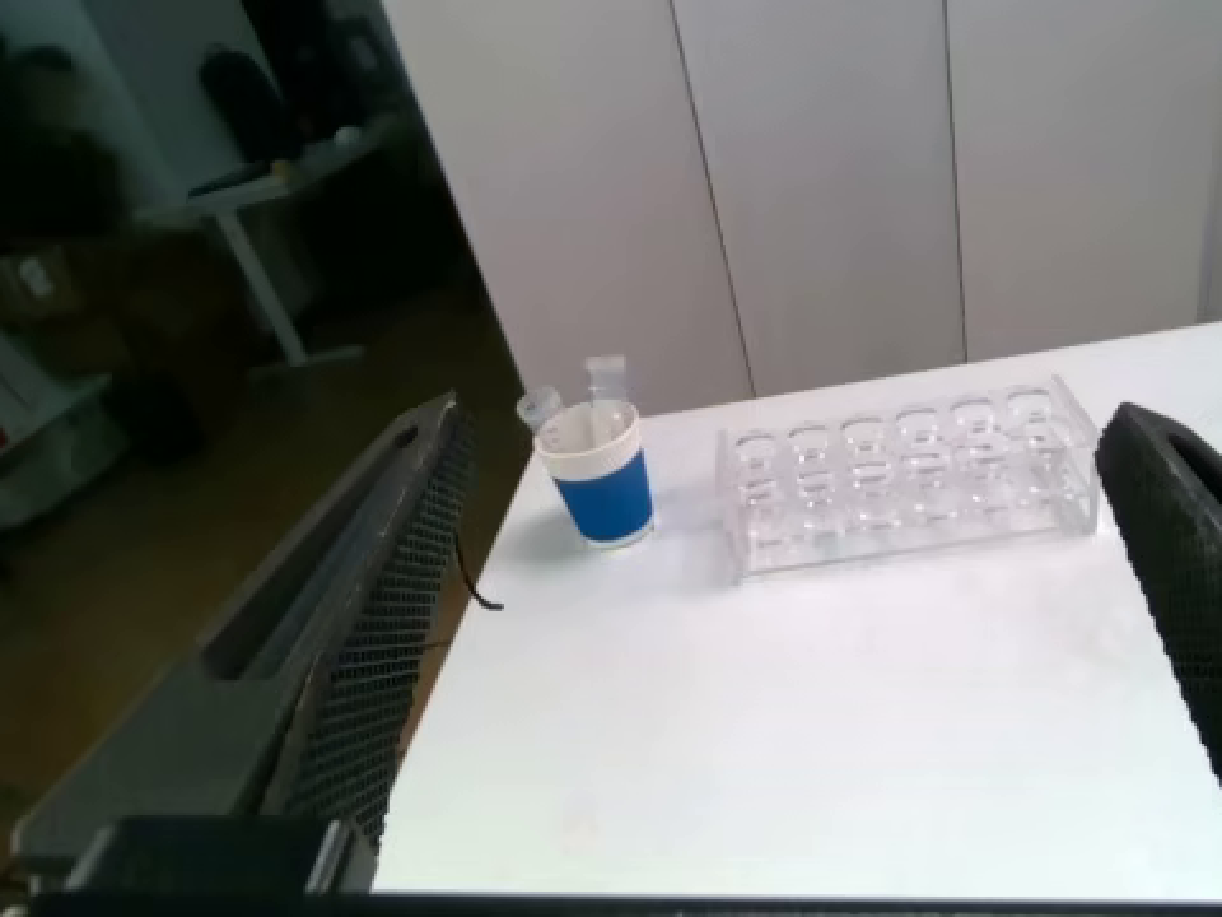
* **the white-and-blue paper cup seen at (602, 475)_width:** 6 centimeters
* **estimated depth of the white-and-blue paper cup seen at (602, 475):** 58 centimeters
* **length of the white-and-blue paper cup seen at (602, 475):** 11 centimeters
